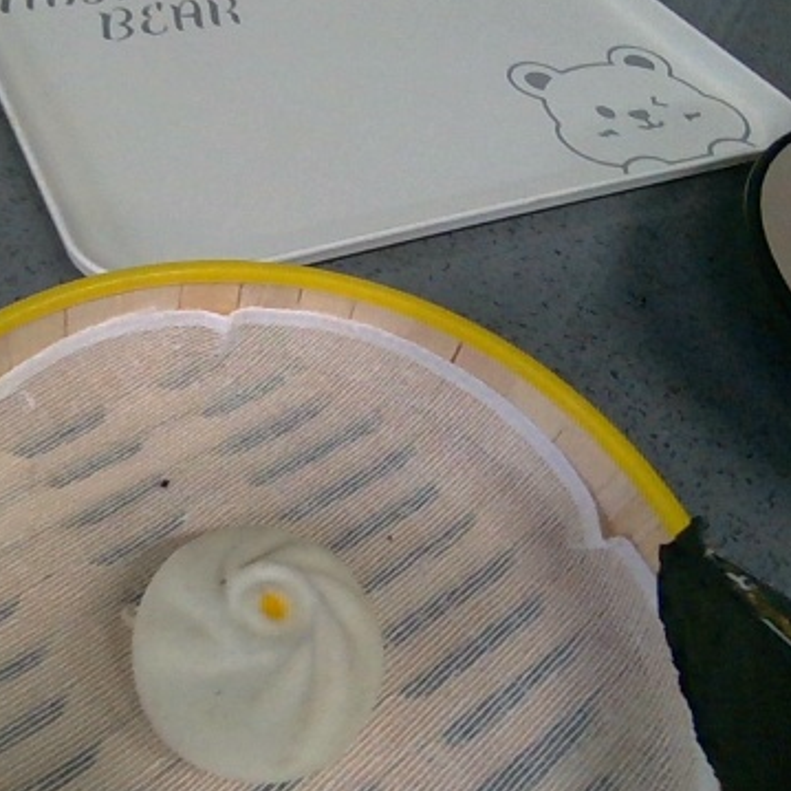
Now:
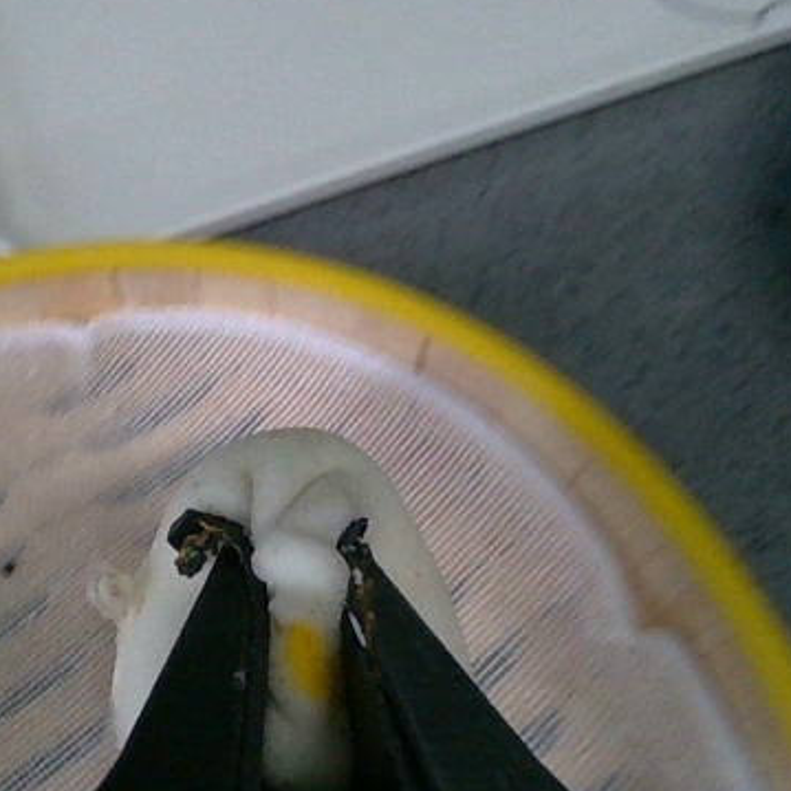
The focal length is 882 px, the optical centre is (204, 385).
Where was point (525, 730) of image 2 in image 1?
[517, 610]
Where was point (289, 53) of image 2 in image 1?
[296, 148]
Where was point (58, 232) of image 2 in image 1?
[129, 261]
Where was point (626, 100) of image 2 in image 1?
[541, 213]
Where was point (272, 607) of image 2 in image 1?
moved
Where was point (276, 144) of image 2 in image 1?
[294, 214]
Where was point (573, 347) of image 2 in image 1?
hidden
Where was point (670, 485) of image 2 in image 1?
[620, 436]
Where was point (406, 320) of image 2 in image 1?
[449, 330]
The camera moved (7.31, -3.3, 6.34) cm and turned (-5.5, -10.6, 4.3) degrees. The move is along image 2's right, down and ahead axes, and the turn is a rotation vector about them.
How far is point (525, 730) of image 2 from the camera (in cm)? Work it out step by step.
Match in image 1: (517, 610)
Lens distortion: small
Without the rotation = (517, 610) rotated by (5.5, 10.6, -4.3) degrees = (722, 506)
Disparity in y = 506 − 730 = -224 px
Pixels from centre = 506 − 385 = 121 px
Depth = (focal length × move down − pixels from centre × move ahead) ÷ disparity = (882 × (-3.3) − 121 × 6.34) ÷ (-224) = (-2910.6 − 767.14) ÷ (-224) = -3677.74 ÷ (-224) = 16.4 cm
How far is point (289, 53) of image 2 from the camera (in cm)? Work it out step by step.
Match in image 1: (296, 148)
Lens distortion: small
Without the rotation = (296, 148) rotated by (5.5, 10.6, -4.3) degrees = (449, 31)
Disparity in x = 449 − 289 = 160 px
Pixels from centre = 449 − 204 = 245 px
Depth = (focal length × move right − pixels from centre × move ahead) ÷ disparity = (882 × 7.31 − 245 × 6.34) ÷ 160 = (6447.42 − 1553.3) ÷ 160 = 4894.12 ÷ 160 = 30.6 cm
